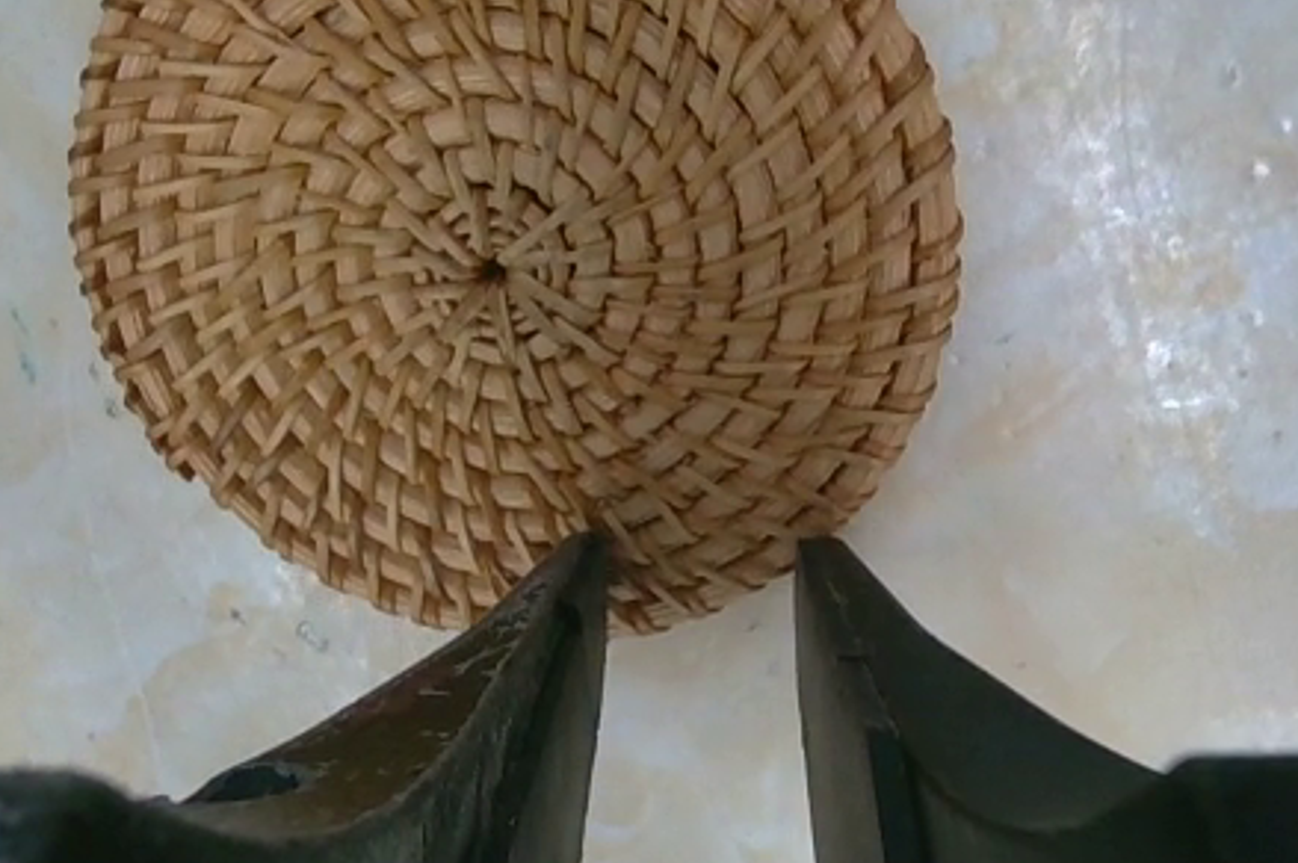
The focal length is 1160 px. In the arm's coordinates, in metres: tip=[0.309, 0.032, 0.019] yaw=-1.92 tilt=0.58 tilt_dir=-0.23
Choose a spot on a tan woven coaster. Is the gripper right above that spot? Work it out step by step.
Tan woven coaster: at (515, 217)
Going straight down, the gripper lands at: (701, 554)
Offset right in the image: about -0.022 m
Offset up in the image: about 0.043 m
Image right, in the arm's axes = (cos(yaw), sin(yaw)) = (cos(-1.92), sin(-1.92)) = (-0.342, -0.940)
Image up, in the arm's axes = (-sin(yaw), cos(yaw)) = (0.940, -0.342)
Move = offset right * image right + offset up * image up = -0.022 * (-0.342, -0.940) + 0.043 * (0.940, -0.342) = (0.048, 0.006) m
Goal = tip + move = (0.309, 0.032) + (0.048, 0.006) = (0.357, 0.038) m
Distance to move = sqrt(0.048^2 + 0.006^2) = 0.048 m
Lined up (within 0.02 m)? 0.048 >= 0.02, so no
